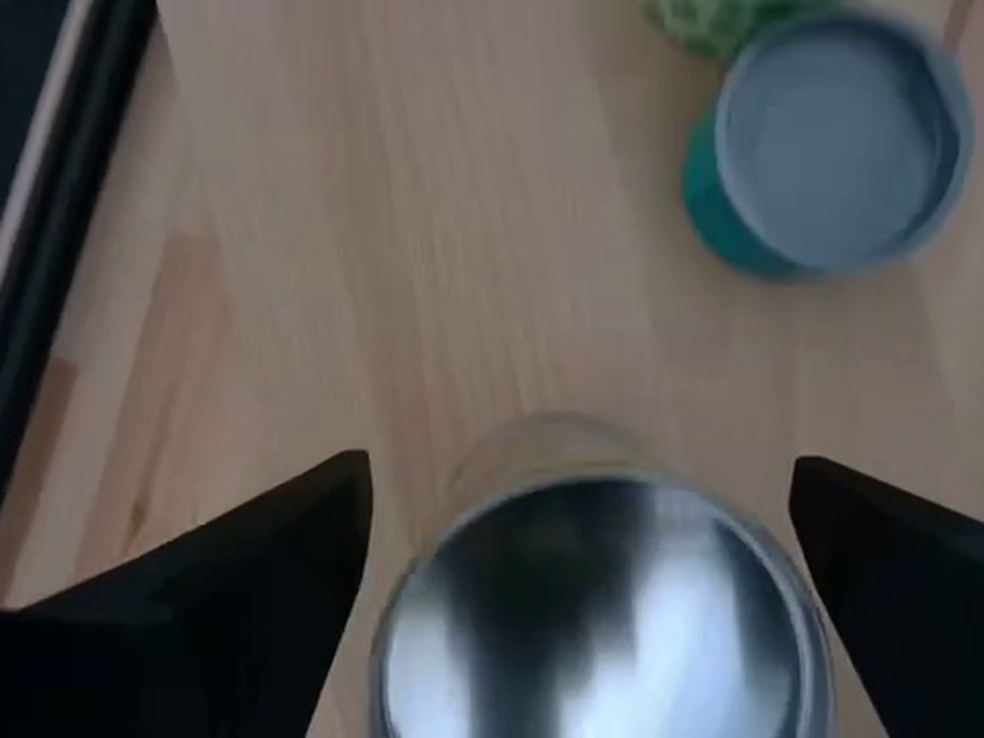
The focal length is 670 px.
Operator: 20 centimeters forward along the gripper axis — would that still leave it short of the teal-sided can at (831, 142)? (Y/N)
Robot: N
Operator: Depth of the silver-topped can at (607, 613) from the viewer?
Robot: around 9.0 centimeters
Operator: alignment move for the teal-sided can at (831, 142)?
Robot: right: 6.5 centimeters, up: 5.4 centimeters
